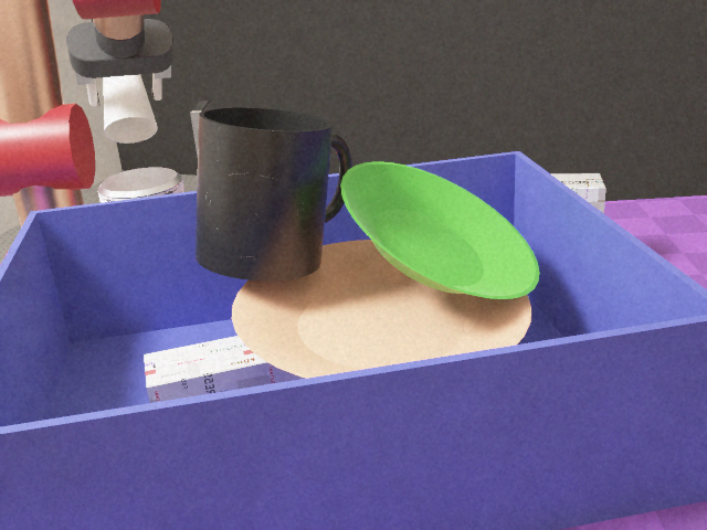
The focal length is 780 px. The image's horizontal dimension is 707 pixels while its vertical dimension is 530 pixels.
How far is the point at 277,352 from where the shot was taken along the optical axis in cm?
47.5

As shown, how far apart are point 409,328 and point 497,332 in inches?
2.38

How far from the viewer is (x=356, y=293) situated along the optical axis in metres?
0.564

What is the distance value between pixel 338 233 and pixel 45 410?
0.866ft

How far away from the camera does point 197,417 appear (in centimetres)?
35.6

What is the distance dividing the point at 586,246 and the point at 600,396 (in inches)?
6.78

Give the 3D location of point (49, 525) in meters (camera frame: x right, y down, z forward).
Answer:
(-0.144, 0.123, 0.366)

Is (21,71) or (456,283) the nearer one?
(456,283)

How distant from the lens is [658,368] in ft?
1.292

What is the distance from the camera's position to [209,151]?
0.507 metres

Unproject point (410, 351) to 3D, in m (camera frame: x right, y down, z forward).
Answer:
(0.036, 0.055, 0.493)

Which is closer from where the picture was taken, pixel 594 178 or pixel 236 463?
pixel 236 463

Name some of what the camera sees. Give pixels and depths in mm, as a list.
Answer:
- mug (264, 191): 502 mm
- cup (125, 105): 1083 mm
- plate (439, 232): 570 mm

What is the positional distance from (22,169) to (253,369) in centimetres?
32.3

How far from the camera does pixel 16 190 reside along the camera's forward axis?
71.4 centimetres

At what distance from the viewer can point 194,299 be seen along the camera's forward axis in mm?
654

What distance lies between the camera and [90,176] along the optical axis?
0.743m

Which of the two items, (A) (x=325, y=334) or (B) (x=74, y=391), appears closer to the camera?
(A) (x=325, y=334)
